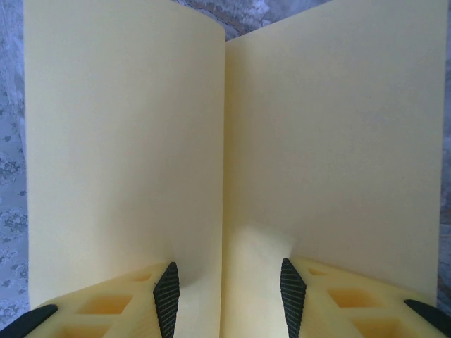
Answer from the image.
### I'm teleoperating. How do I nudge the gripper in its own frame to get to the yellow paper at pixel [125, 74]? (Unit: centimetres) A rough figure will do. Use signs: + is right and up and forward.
(-3, 6, 2)

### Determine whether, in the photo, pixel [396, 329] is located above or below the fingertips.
below

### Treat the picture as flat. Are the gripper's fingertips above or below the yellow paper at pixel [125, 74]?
below

